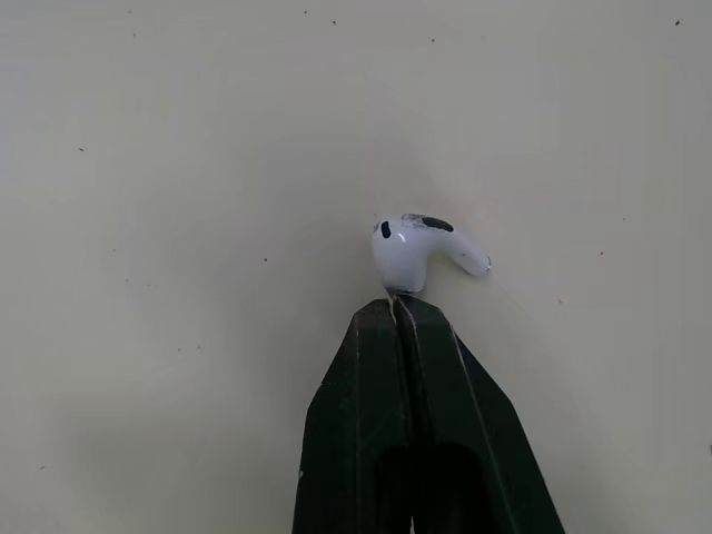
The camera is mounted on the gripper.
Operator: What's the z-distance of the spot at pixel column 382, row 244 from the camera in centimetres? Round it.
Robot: 9
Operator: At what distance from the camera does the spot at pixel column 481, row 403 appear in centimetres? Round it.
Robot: 6
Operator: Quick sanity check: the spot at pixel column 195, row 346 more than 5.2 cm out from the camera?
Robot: yes
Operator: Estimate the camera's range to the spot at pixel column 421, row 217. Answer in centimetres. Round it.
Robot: 9
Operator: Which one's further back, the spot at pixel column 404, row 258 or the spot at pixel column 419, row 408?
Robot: spot at pixel column 404, row 258
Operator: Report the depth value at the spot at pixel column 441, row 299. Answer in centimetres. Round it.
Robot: 11
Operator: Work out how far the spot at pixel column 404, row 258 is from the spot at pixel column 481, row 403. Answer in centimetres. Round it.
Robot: 4
